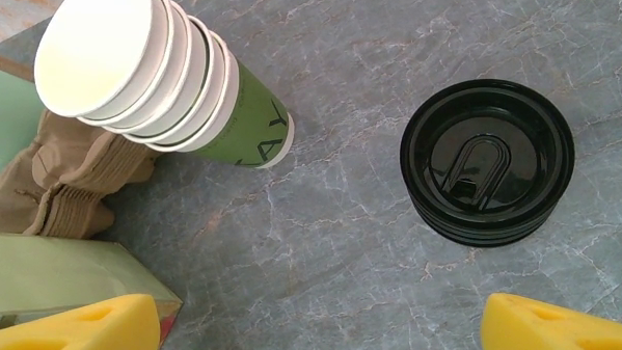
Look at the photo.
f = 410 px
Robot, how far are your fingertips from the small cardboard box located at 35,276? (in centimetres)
26.9 cm.
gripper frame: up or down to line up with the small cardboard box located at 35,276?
Down.
